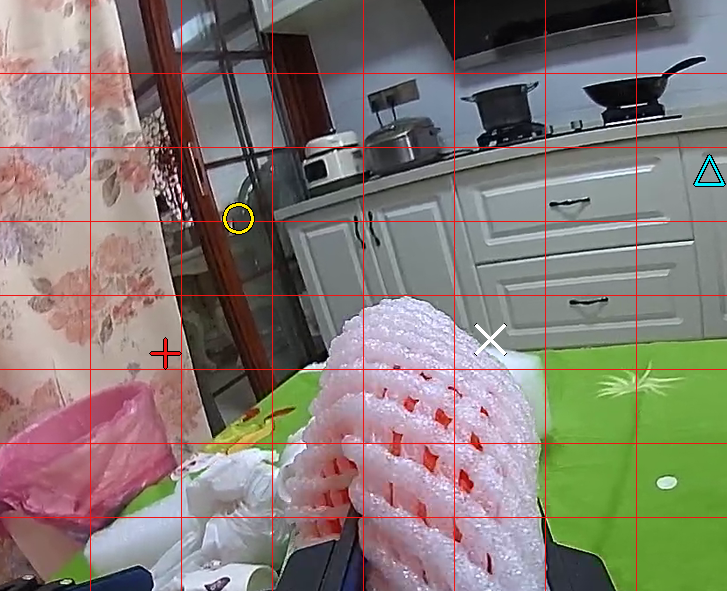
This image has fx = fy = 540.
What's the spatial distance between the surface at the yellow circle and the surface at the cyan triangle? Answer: 1.81 m.
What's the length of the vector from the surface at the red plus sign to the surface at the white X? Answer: 1.30 m.
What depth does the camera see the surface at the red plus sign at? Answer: 0.85 m.
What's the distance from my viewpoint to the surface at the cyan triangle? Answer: 1.31 m.
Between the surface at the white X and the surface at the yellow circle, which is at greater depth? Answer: The surface at the yellow circle.
